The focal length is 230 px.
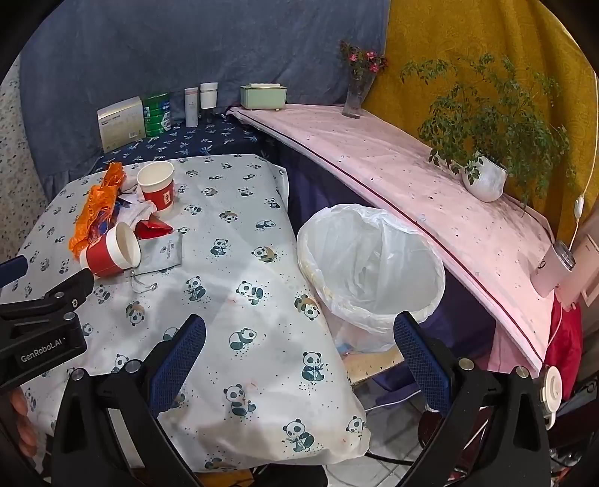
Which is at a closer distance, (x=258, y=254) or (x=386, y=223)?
(x=258, y=254)

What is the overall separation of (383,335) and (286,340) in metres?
0.135

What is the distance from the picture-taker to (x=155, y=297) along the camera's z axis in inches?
10.22

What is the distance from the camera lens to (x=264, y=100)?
0.831 meters

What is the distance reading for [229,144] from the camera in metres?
0.730

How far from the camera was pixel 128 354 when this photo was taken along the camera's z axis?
19.7cm

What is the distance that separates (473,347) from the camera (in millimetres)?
481

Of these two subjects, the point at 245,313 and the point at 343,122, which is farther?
the point at 343,122

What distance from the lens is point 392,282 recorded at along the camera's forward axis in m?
0.462

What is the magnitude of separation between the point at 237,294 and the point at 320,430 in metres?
0.192

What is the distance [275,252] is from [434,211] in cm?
34.6

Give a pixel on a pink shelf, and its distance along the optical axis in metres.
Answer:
[412,180], 0.540 metres

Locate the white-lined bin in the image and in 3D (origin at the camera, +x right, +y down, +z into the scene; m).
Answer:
(371, 262), at (0.151, 0.023, 0.485)

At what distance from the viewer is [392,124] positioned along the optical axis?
3.384 ft

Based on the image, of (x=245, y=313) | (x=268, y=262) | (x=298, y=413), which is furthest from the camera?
(x=268, y=262)

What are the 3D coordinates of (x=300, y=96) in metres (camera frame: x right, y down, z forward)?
(-0.006, -0.829, 1.035)

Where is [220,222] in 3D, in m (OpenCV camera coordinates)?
(-0.139, -0.051, 0.381)

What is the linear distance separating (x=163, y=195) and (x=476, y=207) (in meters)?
0.766

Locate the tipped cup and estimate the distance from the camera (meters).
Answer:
[111,253], 0.227 meters

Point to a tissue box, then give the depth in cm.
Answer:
(264, 96), 81.7 cm

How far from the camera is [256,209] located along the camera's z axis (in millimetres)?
416
